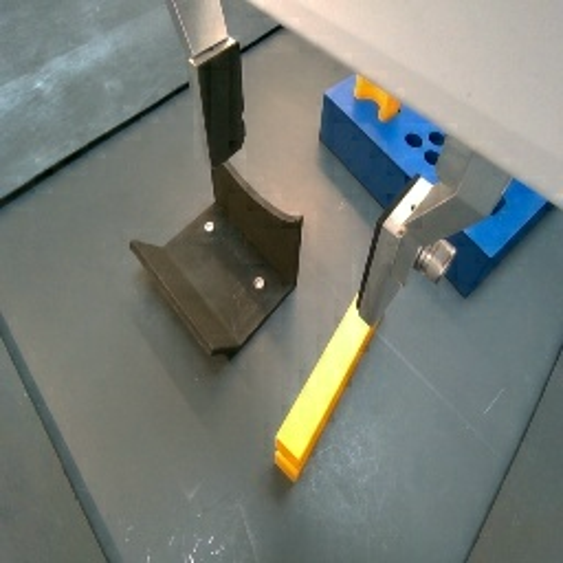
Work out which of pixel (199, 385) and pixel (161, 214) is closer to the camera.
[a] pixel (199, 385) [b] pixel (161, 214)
a
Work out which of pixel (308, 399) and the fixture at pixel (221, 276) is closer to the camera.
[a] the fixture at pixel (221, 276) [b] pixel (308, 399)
b
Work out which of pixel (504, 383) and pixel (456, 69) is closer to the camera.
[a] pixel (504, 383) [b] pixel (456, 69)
b
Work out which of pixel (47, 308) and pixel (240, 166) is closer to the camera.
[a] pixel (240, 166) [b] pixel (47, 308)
b
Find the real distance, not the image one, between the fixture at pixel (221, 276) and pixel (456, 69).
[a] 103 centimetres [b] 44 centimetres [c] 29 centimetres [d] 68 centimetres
c
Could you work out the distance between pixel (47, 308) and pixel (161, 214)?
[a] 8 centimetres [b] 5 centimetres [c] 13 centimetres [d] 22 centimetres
c
